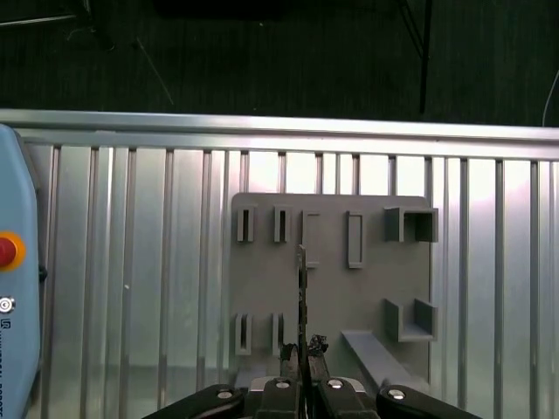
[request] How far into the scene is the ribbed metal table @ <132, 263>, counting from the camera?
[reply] Somewhere near 358mm.
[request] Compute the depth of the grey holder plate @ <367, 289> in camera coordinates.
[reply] Roughly 359mm from the viewpoint.
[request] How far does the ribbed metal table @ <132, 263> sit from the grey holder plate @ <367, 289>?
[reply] Around 245mm.
